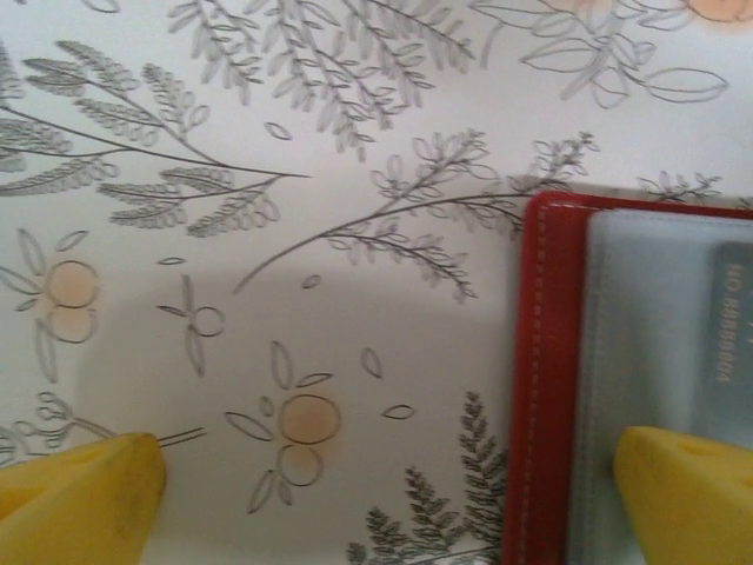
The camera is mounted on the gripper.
How far to go forward till I'm level with the small red folding card holder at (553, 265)?
2.1 centimetres
Shift the hand to face the small red folding card holder: how much over and up or down?
3.5 centimetres right / 3.2 centimetres up
